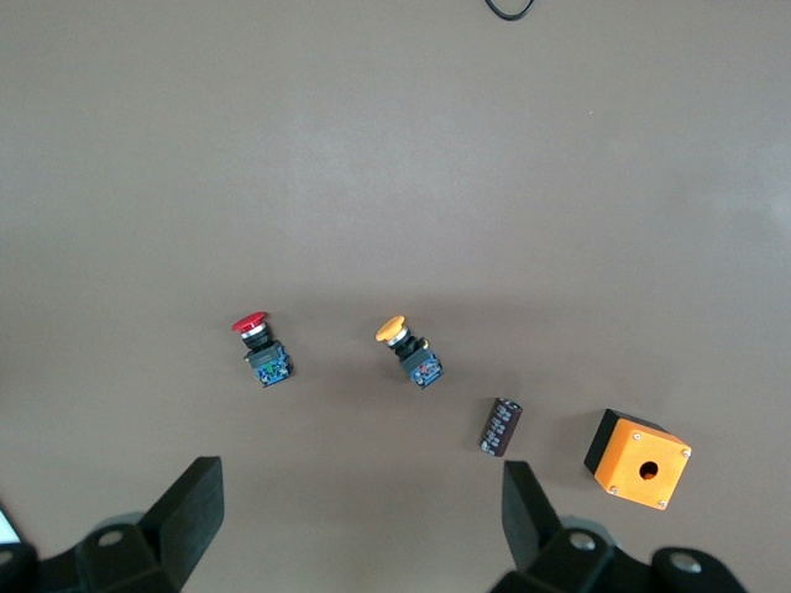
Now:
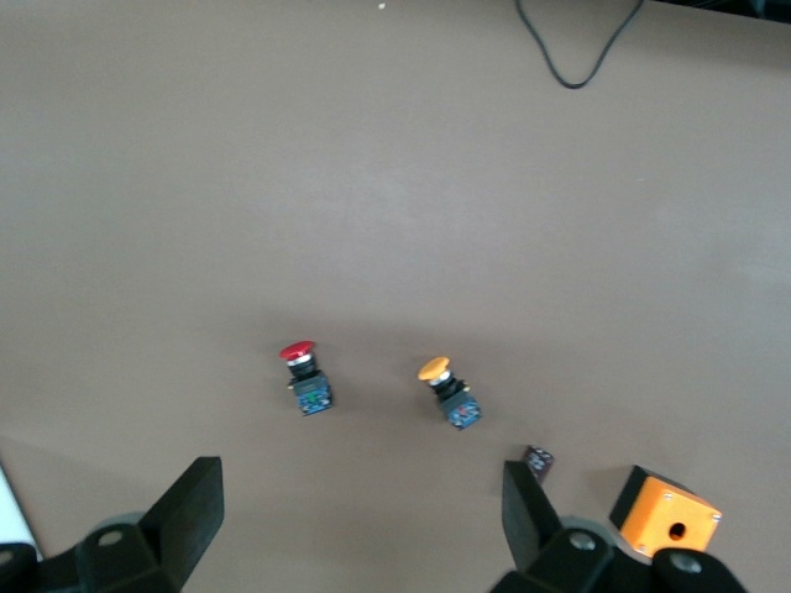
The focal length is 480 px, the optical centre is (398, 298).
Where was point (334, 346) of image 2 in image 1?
[288, 314]
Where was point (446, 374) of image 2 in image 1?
[403, 333]
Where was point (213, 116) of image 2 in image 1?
[135, 87]
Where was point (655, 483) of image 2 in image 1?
[626, 425]
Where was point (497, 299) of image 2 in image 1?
[450, 252]
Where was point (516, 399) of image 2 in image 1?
[479, 353]
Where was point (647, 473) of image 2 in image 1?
[618, 416]
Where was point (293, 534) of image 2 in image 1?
[269, 504]
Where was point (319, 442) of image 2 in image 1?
[284, 413]
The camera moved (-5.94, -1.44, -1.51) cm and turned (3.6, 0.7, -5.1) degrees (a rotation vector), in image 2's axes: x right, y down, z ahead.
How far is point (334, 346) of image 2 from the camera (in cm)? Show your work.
In image 1: (288, 314)
Lens distortion: small
With the camera's turn undone = (288, 314) rotated by (-3.6, -0.7, 5.1) degrees = (279, 334)
Shift in x = 279 - 334 = -55 px
Pixels from centre = 279 - 398 = -119 px
Depth = (focal length × move right - pixels from centre × move ahead) / shift = (480 × (-5.94) - (-119) × (-1.51)) / (-55) = (-2851.2 - 179.69) / (-55) = -3030.89 / (-55) = 55.1 cm
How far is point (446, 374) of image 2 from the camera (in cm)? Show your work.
In image 1: (403, 333)
Lens distortion: small
With the camera's turn undone = (403, 333) rotated by (-3.6, -0.7, 5.1) degrees = (393, 364)
Shift in x = 393 - 446 = -53 px
Pixels from centre = 393 - 398 = -5 px
Depth = (focal length × move right - pixels from centre × move ahead) / shift = (480 × (-5.94) - (-5) × (-1.51)) / (-53) = (-2851.2 - 7.55) / (-53) = -2858.75 / (-53) = 53.9 cm
